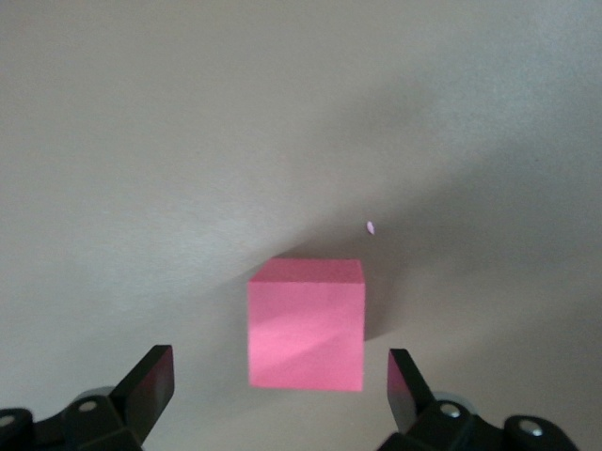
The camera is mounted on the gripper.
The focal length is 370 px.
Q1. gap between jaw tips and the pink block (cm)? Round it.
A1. 4

